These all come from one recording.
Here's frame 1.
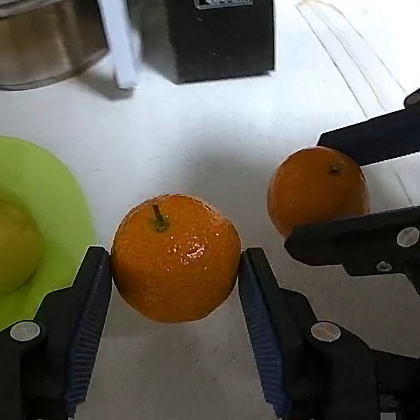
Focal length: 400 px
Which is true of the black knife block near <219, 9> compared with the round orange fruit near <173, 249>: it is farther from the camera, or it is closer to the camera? farther
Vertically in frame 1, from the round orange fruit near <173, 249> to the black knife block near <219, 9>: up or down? up
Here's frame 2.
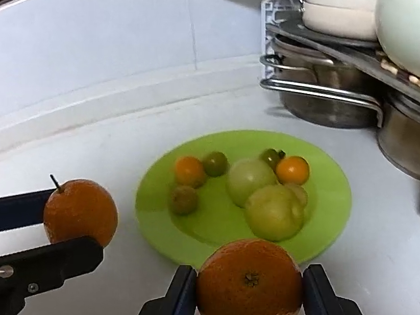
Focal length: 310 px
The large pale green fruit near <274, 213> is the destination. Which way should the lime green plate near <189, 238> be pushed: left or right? right
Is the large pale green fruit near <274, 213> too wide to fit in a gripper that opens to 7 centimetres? no
